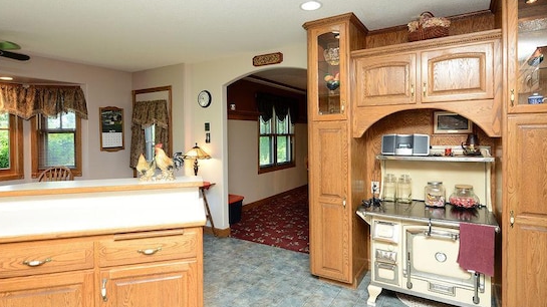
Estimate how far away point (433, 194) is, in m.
2.855
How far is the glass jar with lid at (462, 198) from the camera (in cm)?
278.9
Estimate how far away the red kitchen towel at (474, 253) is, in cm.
232.4
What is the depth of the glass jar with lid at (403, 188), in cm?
309.0
